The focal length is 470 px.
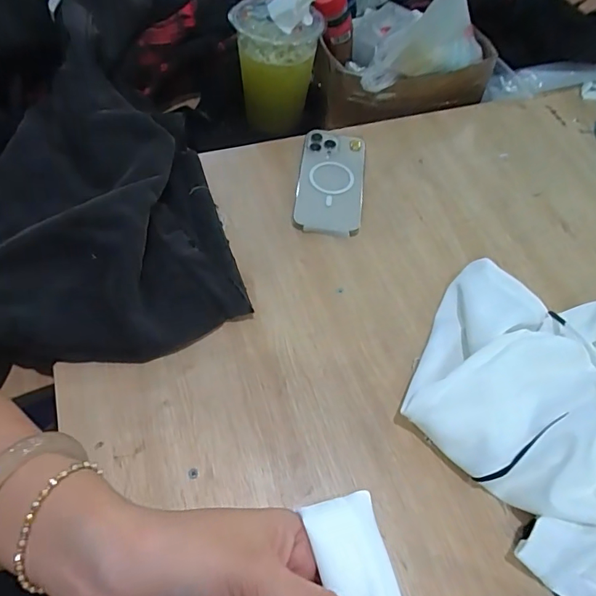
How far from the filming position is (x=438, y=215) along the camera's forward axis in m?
0.550

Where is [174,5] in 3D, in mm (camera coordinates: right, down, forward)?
(-167, -397, 630)

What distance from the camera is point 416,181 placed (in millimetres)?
572

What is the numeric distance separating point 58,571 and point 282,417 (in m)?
0.228

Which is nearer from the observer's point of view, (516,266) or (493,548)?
(493,548)

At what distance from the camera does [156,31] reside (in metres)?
0.600

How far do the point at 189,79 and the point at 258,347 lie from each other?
0.459m

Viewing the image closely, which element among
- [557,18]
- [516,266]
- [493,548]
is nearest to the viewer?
[493,548]

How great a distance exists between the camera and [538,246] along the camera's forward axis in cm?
54.0

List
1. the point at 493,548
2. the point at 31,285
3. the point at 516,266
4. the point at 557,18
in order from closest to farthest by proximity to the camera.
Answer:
the point at 493,548, the point at 31,285, the point at 516,266, the point at 557,18

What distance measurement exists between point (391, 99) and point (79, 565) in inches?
24.42

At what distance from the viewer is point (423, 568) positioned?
355mm

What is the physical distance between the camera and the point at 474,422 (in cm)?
37.7

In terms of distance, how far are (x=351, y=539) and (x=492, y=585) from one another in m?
0.206

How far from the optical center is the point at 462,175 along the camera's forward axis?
1.915 feet

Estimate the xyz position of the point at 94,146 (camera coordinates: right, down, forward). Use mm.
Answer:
(-214, -159, 489)

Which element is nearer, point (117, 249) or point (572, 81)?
point (117, 249)

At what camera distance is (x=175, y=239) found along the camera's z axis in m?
0.477

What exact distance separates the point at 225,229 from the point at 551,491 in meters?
0.389

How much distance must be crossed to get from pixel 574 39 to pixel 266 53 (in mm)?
430

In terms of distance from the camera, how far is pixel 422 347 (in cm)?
45.5

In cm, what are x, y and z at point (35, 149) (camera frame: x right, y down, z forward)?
(-27.8, -15.7, 49.3)

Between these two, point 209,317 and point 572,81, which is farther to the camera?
point 572,81
